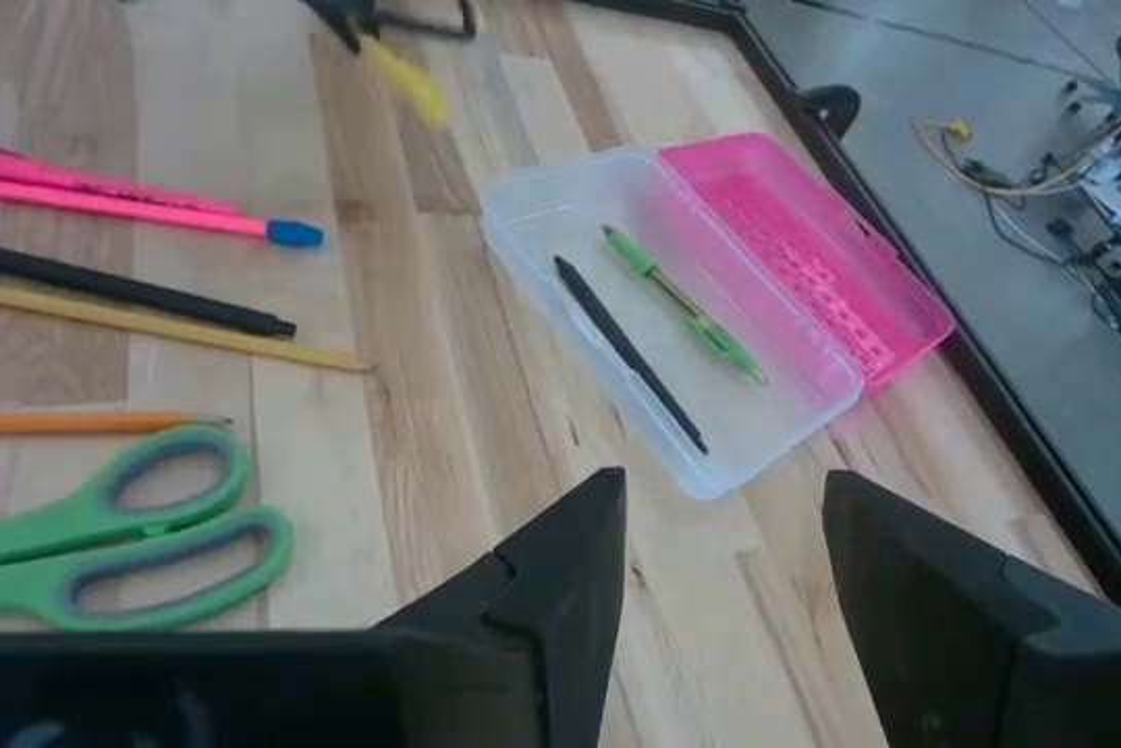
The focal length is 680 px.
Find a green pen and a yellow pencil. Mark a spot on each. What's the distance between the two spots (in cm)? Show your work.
Green pen: pixel (715, 335), depth ~ 39.6 cm
Yellow pencil: pixel (36, 302), depth ~ 27.2 cm
Offset across the image ~ 28.5 cm
Depth offset = 39.6 - 27.2 = 12.4 cm
Total distance = sqrt(offset across the image**2 + depth offset**2) = sqrt(28.5**2 + 12.4**2) = 31.1 cm
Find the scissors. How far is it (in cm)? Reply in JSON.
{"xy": [50, 559], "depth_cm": 22.1}
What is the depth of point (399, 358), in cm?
32.6
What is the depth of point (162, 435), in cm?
25.7
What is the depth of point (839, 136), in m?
0.653
